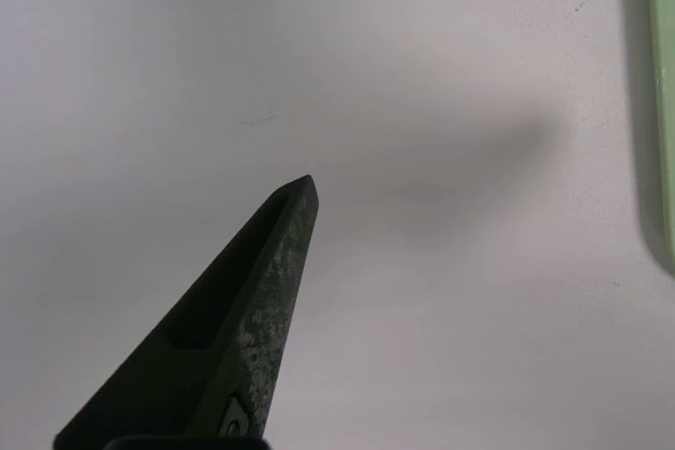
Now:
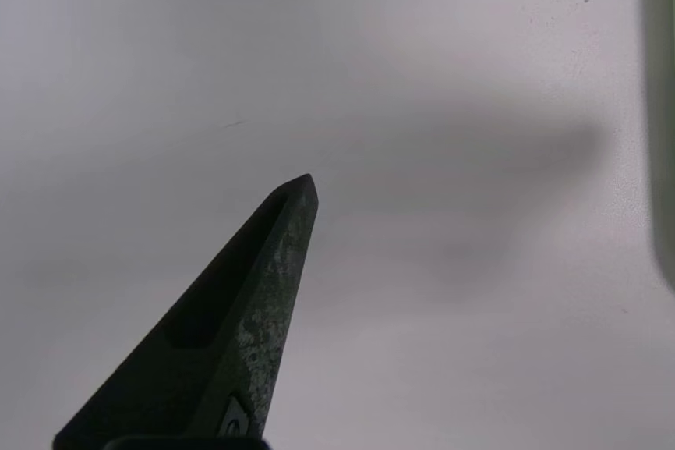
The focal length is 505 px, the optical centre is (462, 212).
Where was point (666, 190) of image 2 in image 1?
[648, 174]
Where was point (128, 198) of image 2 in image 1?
[165, 188]
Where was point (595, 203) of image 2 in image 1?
[586, 186]
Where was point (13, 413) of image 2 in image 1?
[49, 393]
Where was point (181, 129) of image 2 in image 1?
[216, 124]
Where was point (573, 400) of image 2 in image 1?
[570, 369]
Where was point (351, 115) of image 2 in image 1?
[369, 111]
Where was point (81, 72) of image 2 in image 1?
[128, 74]
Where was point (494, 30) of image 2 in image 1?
[496, 35]
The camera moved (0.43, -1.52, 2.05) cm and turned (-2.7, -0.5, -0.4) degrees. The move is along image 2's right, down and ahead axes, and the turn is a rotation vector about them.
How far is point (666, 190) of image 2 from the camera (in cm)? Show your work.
Same point in image 1: (648, 174)
Lens distortion: small
Without the rotation = (648, 174) rotated by (2.7, 0.5, 0.4) degrees = (654, 151)
Parallax in y = 151 - 190 = -39 px
Pixels from centre = 151 - 212 = -61 px
Depth = (focal length * move down - pixels from centre * move ahead) / parallax = (505 * (-1.52) - (-61) * 2.05) / (-39) = (-767.6 - (-125.05)) / (-39) = -642.55 / (-39) = 16.5 cm
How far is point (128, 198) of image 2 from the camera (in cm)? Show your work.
Same point in image 1: (165, 188)
Lens distortion: small
Without the rotation = (165, 188) rotated by (2.7, 0.5, 0.4) degrees = (170, 162)
Parallax in x = 170 - 128 = 42 px
Pixels from centre = 170 - 462 = -292 px
Depth = (focal length * move right - pixels from centre * move ahead) / parallax = (505 * 0.43 - (-292) * 2.05) / 42 = (217.15 - (-598.6)) / 42 = 815.75 / 42 = 19.4 cm
